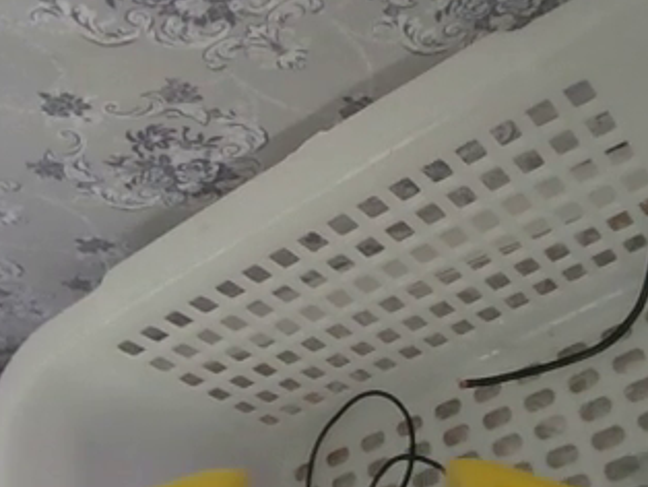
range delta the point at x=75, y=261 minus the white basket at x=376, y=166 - 9.0cm
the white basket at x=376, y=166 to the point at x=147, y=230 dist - 11.2cm
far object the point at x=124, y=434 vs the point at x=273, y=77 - the point at x=124, y=434
